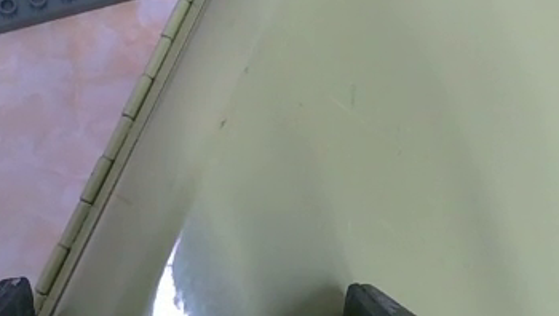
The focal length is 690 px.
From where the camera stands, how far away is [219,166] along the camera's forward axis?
0.478 ft

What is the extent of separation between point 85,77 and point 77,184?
0.059 metres

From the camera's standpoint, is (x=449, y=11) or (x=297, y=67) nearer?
(x=297, y=67)

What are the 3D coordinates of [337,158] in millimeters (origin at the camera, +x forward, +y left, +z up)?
(158, -12, 0)

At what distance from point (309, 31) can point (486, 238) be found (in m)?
0.065

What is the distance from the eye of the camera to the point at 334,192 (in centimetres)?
15.6

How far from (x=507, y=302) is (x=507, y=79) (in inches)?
2.17

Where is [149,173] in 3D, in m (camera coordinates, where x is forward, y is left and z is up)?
(0.143, 0.027, -0.003)

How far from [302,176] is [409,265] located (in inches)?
1.29

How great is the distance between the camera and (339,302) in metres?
0.152

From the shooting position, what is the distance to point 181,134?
0.477ft

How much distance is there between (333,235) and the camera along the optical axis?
0.506ft

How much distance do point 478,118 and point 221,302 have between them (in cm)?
7.9

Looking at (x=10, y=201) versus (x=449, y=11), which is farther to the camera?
(x=10, y=201)

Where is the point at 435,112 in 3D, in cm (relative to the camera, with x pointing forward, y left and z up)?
(17.0, -3.6, 1.0)

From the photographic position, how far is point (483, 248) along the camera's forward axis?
6.68 inches

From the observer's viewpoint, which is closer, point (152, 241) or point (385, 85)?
point (152, 241)

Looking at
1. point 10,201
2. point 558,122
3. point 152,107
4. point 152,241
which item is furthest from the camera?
point 10,201

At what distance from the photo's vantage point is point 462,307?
164 mm

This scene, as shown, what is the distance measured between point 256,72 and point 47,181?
0.217m

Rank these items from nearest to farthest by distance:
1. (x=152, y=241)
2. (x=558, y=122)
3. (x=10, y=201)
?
(x=152, y=241) < (x=558, y=122) < (x=10, y=201)

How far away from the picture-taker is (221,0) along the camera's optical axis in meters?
0.161

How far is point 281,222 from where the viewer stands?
0.150 meters
